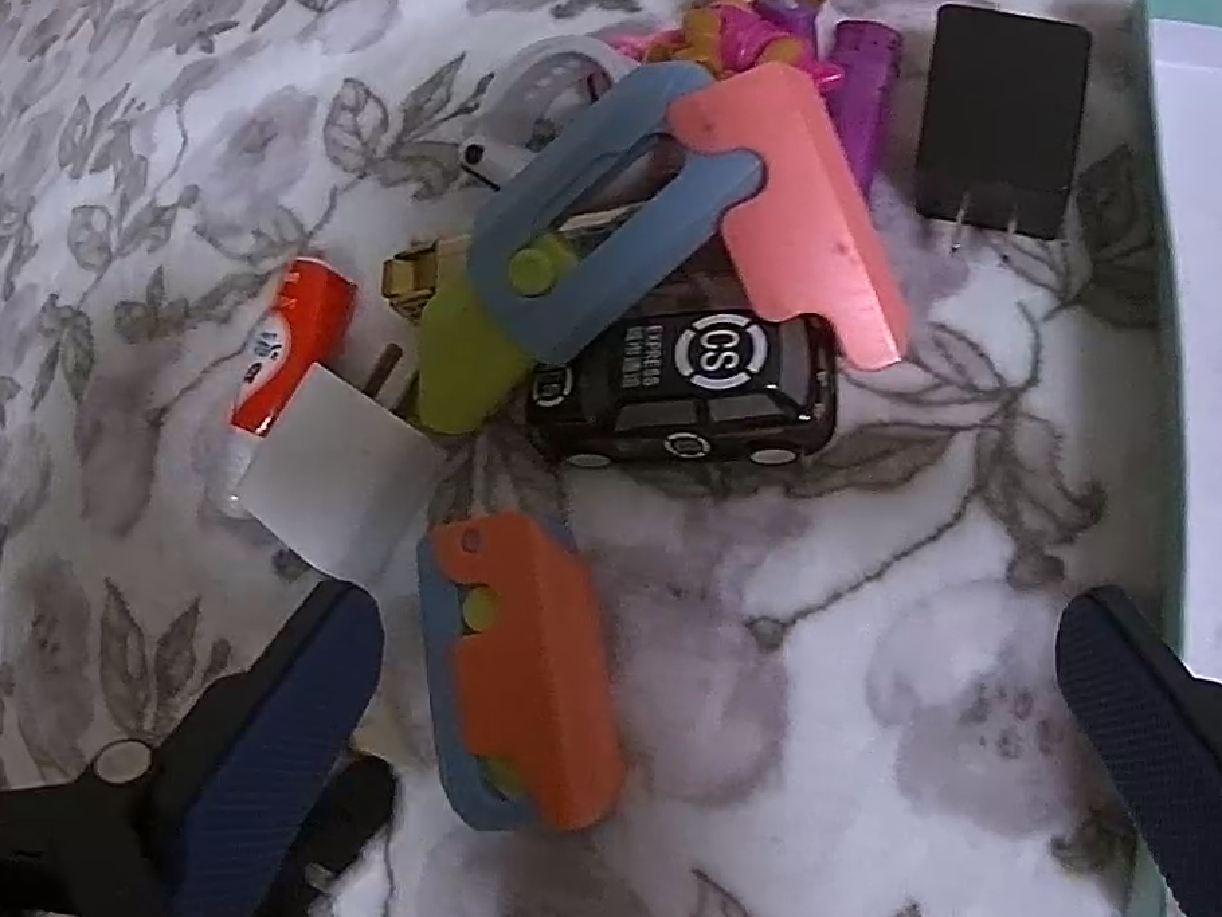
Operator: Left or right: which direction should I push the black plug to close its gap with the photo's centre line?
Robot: left
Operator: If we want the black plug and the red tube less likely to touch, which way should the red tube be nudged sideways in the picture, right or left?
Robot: left
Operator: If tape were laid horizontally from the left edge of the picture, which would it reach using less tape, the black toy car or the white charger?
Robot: the white charger
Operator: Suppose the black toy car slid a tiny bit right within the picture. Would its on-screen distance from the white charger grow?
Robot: yes
